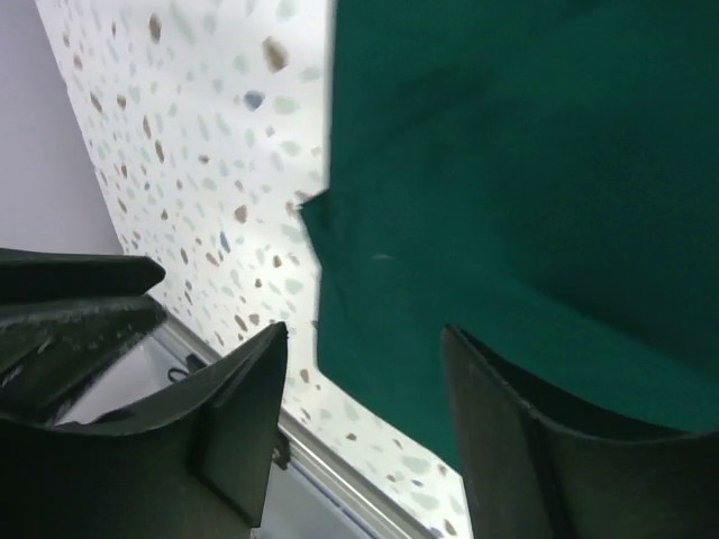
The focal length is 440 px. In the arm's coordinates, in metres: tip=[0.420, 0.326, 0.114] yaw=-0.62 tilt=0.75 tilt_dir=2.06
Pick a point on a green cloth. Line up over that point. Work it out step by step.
Green cloth: pixel (522, 195)
Spot straight below the gripper: (464, 254)
Error right in the picture ~ 0.017 m
Error up in the picture ~ 0.029 m
Picture right, in the arm's axes = (cos(yaw), sin(yaw)) = (cos(-0.62), sin(-0.62)) = (0.814, -0.581)
Picture up, in the arm's axes = (-sin(yaw), cos(yaw)) = (0.581, 0.814)
Move = error right * picture right + error up * picture up = 0.017 * (0.814, -0.581) + 0.029 * (0.581, 0.814) = (0.031, 0.014) m
Target = tip + move = (0.420, 0.326) + (0.031, 0.014) = (0.451, 0.340) m
Length of the move = sqrt(0.031**2 + 0.014**2) = 0.034 m
Lined up to begin with (within 0.02 m)? 0.034 >= 0.02, so no
